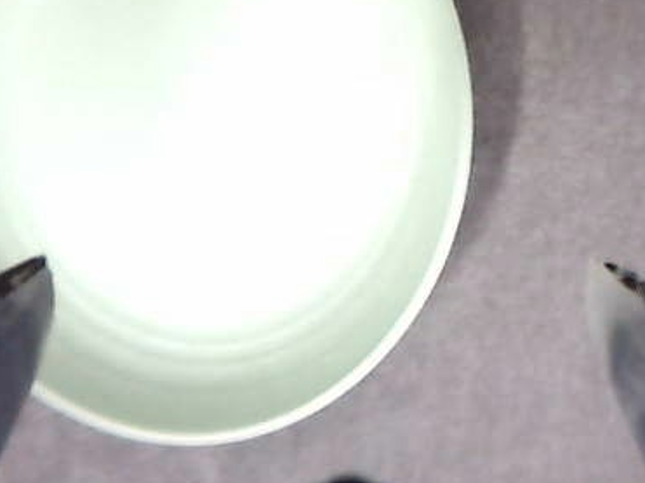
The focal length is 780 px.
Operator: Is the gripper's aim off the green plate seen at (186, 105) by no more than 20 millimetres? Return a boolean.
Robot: False
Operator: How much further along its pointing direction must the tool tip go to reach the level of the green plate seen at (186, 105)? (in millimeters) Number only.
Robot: 147
